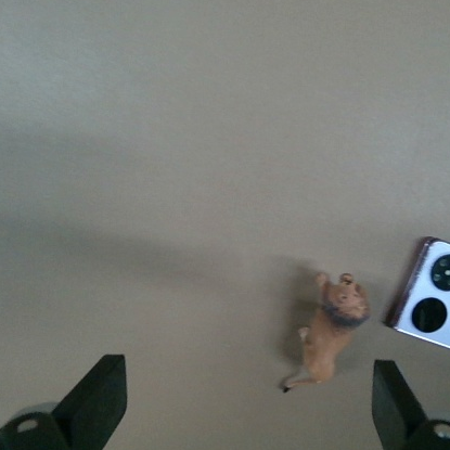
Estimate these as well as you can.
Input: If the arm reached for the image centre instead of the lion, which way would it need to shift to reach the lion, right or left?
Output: right
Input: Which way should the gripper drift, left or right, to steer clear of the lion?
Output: left
